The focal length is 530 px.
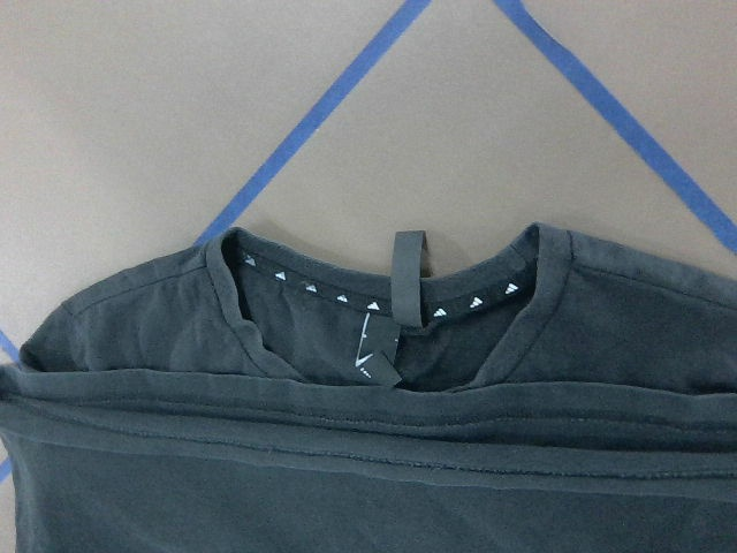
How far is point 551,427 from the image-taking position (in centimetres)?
28.0

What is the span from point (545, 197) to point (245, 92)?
178 mm

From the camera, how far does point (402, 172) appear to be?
292 millimetres

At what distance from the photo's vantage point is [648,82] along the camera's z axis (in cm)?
25.3

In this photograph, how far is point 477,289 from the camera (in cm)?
28.0

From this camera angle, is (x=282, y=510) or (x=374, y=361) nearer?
(x=374, y=361)

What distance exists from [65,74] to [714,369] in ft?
1.330

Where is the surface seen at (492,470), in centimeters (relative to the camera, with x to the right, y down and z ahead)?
(6.6, 10.6, 28.7)

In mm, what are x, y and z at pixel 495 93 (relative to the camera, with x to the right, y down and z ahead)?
(64, -93, 272)

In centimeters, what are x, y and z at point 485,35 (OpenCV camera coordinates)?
(5.8, -12.1, 26.9)

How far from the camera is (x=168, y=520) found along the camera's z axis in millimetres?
365

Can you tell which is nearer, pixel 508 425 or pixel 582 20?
pixel 582 20

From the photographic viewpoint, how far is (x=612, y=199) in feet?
0.872

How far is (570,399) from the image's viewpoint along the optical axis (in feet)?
0.905

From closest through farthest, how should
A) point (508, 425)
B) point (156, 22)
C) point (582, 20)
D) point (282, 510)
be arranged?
point (582, 20) < point (508, 425) < point (156, 22) < point (282, 510)

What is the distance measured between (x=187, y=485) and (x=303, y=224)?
7.74 inches

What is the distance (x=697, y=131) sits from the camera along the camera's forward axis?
251mm

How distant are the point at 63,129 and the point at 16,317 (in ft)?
0.465

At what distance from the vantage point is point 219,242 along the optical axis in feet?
1.027

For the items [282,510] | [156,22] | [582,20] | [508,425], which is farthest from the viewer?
[282,510]

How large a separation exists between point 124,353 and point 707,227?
0.352m

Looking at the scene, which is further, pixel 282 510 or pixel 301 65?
pixel 282 510

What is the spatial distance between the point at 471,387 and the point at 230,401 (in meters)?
0.154
